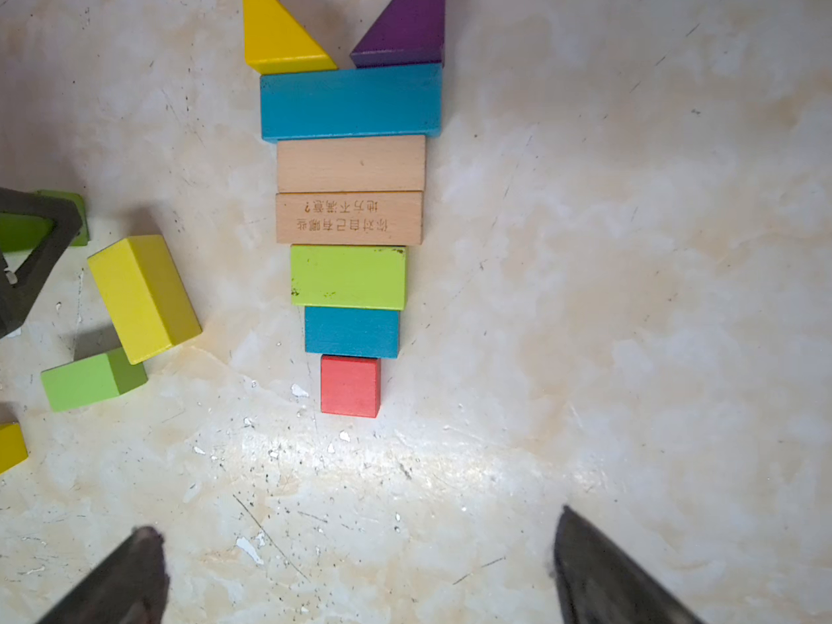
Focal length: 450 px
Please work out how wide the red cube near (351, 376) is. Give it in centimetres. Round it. The red cube near (351, 376): about 3cm.
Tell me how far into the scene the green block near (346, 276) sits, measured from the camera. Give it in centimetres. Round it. Around 23cm.
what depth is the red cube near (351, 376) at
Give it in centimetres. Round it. The depth is 23cm.
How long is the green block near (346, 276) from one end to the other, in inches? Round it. Probably 2in.
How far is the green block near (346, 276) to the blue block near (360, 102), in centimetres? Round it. Approximately 8cm.
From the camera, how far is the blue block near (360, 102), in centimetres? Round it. That's 21cm.
